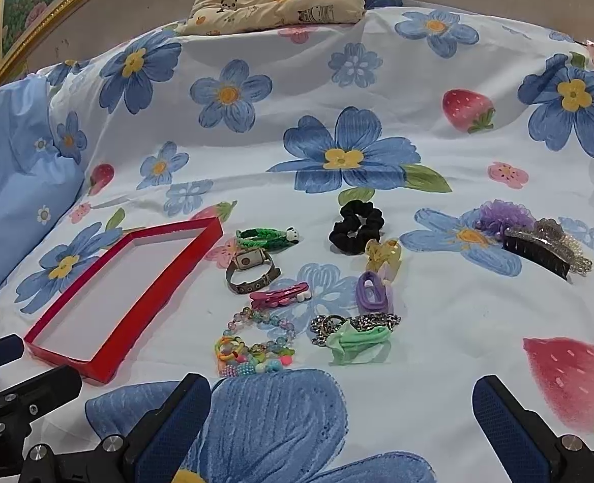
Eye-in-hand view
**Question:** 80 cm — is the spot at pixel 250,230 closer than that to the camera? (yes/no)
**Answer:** yes

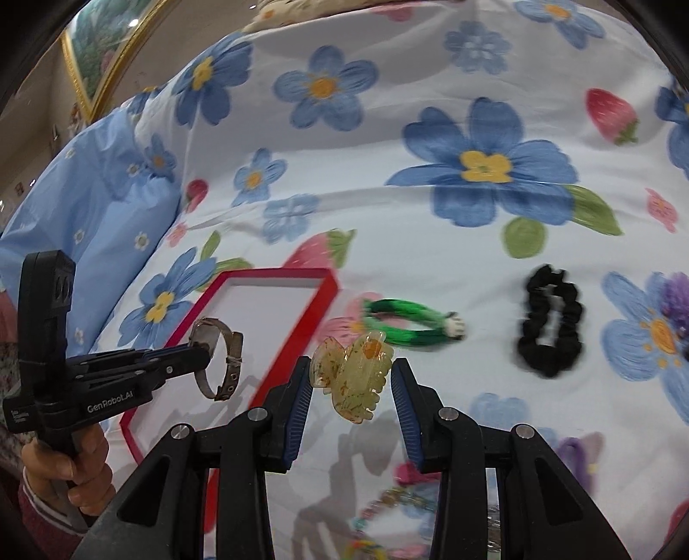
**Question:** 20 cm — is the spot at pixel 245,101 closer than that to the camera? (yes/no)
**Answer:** no

